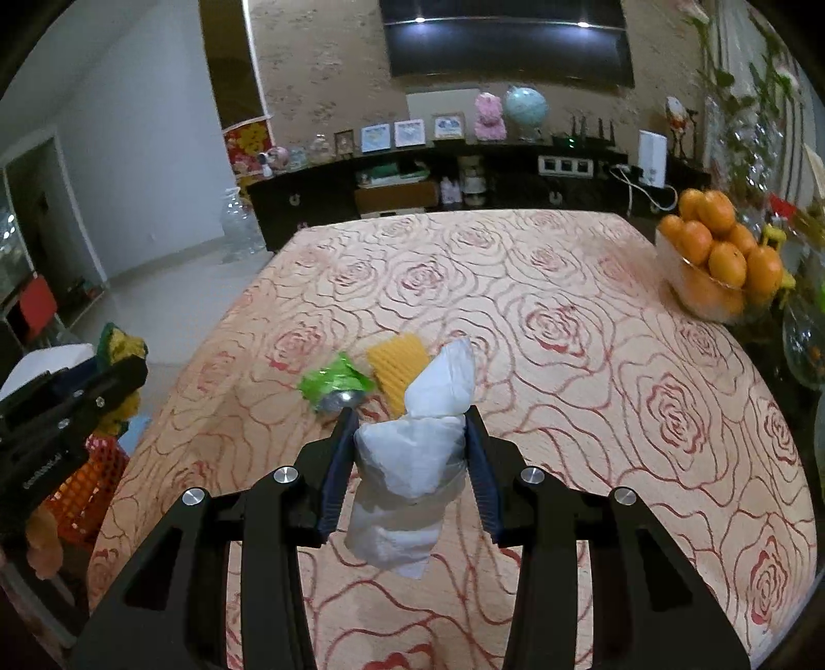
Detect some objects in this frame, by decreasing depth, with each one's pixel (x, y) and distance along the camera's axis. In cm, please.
1. clear plastic bottle: [243, 237]; 166.0 cm
2. pink plush toy: [489, 125]; 102.7 cm
3. globe: [526, 107]; 97.8 cm
4. yellow sponge: [395, 362]; 25.0 cm
5. green plastic wrapper: [341, 374]; 24.4 cm

